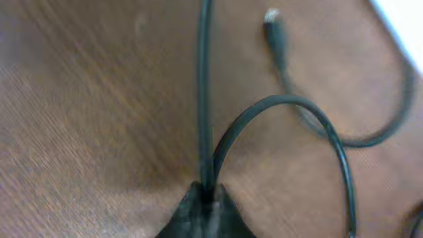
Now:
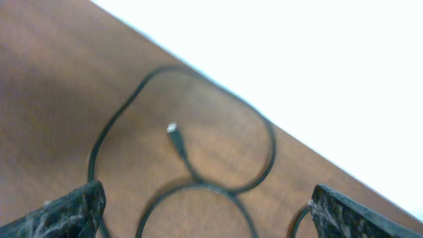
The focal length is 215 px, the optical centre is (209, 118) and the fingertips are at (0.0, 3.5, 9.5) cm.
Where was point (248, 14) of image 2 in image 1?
out of view
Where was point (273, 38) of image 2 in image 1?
out of view
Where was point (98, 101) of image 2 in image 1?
out of view
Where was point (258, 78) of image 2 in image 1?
out of view
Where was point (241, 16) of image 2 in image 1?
out of view
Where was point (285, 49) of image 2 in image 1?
out of view
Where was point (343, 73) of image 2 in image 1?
out of view
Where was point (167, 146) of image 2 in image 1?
[258, 41]
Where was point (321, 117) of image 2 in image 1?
out of view
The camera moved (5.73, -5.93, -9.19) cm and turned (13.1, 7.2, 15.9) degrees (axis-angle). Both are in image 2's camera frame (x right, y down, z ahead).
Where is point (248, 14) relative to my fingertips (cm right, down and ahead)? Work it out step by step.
Same point in image 1: out of view, so can't triangulate
Depth ≈ 25.0 cm
Right of the camera = (x - centre x) * depth / focal length = (248 - 209) * 25.0 / 215 = 4.5 cm
Down from the camera = (y - centre y) * depth / focal length = (14 - 118) * 25.0 / 215 = -12.1 cm
Offset = (right, down, depth) - fingertips = (4.5, -12.1, 25.0) - (0.0, 3.5, 9.5) = (4.5, -15.6, 15.5) cm
Between the fingers? no
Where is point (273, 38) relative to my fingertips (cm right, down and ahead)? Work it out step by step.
Same point in image 1: out of view, so can't triangulate
Depth ≈ 25.5 cm
Right of the camera = (x - centre x) * depth / focal length = (273 - 209) * 25.5 / 215 = 7.6 cm
Down from the camera = (y - centre y) * depth / focal length = (38 - 118) * 25.5 / 215 = -9.5 cm
Offset = (right, down, depth) - fingertips = (7.6, -9.5, 25.5) - (0.0, 3.5, 9.5) = (7.6, -13.0, 16.0) cm
Between the fingers? no
